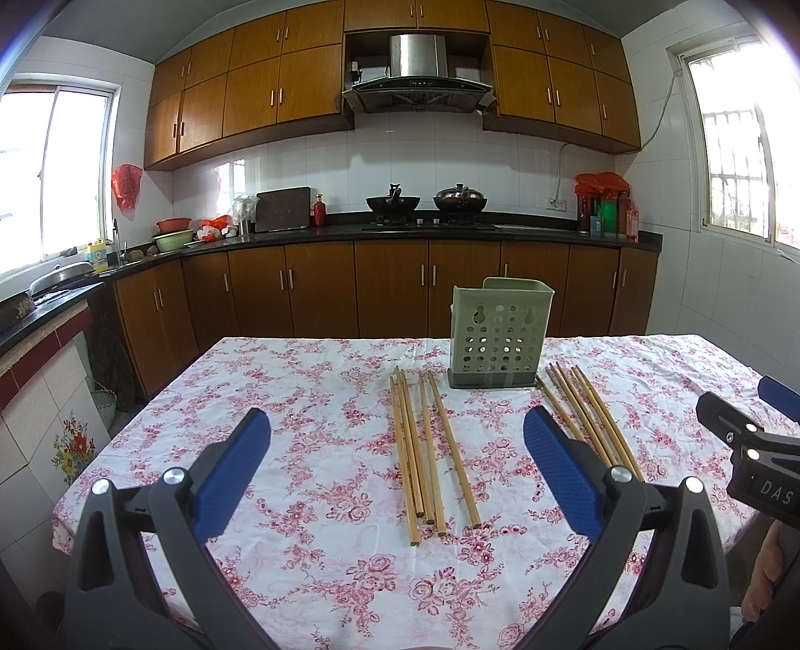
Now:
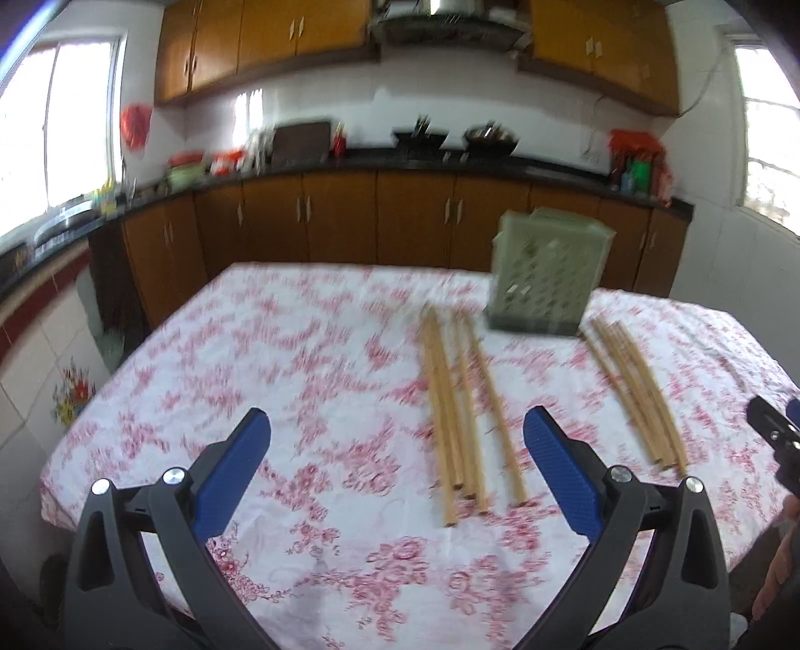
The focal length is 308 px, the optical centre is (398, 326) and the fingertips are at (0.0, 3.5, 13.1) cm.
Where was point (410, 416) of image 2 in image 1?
[381, 462]
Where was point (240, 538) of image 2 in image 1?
[242, 559]
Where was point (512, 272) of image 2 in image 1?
[466, 336]
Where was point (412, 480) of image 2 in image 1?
[383, 511]
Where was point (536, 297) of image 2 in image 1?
[490, 355]
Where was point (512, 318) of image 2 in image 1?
[471, 376]
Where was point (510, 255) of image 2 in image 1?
[463, 322]
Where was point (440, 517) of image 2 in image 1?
[407, 538]
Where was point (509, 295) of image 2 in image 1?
[465, 356]
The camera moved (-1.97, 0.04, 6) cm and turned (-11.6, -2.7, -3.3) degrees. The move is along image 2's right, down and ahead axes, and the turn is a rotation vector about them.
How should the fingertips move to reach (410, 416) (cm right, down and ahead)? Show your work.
Same point in image 1: (381, 462)
Lens distortion: too large to triangulate
Estimated depth ≈ 25.3 cm
Right of the camera ≈ 1.1 cm
Down from the camera ≈ 7.6 cm
Offset = (right, down, depth) − fingertips = (1.1, 7.6, 25.3) − (0.0, 3.5, 13.1) = (1.1, 4.1, 12.2) cm
Between the fingers? no
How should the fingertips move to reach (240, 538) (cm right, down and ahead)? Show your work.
Same point in image 1: (242, 559)
Lens distortion: too large to triangulate
Estimated depth ≈ 14.8 cm
Right of the camera ≈ -10.5 cm
Down from the camera ≈ 14.1 cm
Offset = (right, down, depth) − fingertips = (-10.5, 14.1, 14.8) − (0.0, 3.5, 13.1) = (-10.5, 10.6, 1.7) cm
Between the fingers? no
